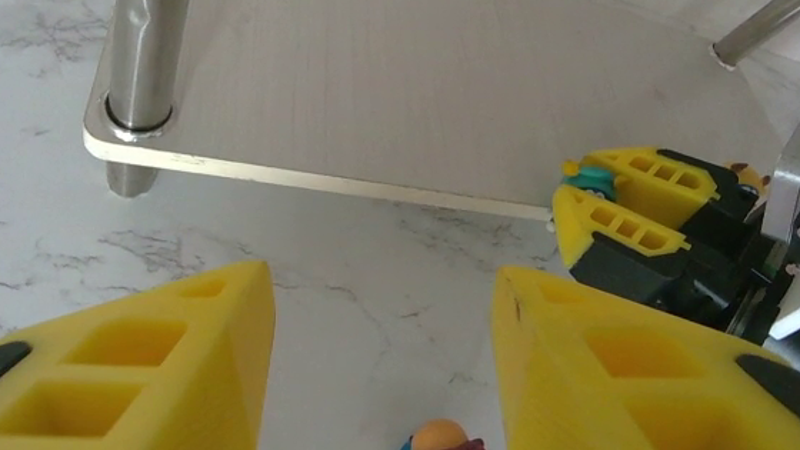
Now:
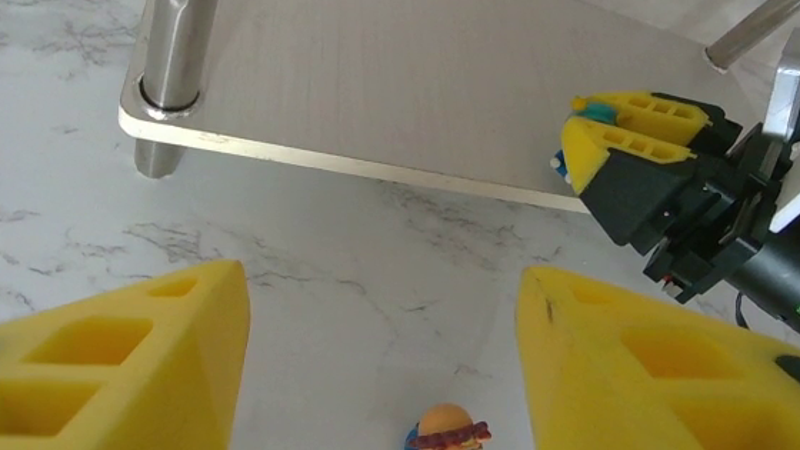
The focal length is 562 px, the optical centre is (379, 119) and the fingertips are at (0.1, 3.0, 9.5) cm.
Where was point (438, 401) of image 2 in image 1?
[432, 417]
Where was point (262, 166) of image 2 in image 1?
[242, 184]
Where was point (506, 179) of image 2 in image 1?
[506, 194]
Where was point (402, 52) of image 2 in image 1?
[394, 56]
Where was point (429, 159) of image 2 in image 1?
[424, 175]
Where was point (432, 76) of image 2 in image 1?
[426, 82]
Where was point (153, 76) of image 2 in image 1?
[119, 94]
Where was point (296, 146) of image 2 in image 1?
[279, 166]
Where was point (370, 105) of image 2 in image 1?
[360, 118]
